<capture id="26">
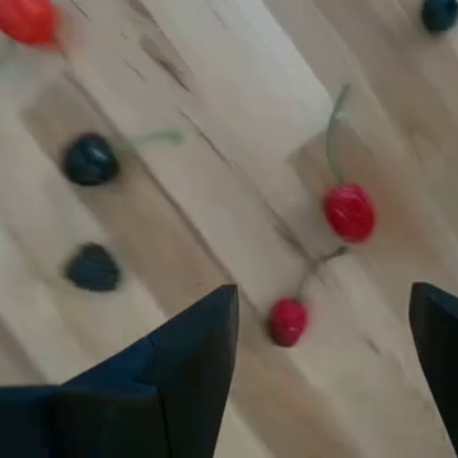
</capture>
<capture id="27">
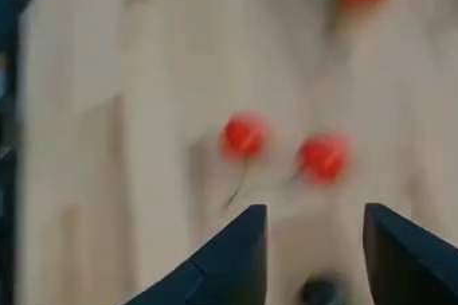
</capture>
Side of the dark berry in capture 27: right.
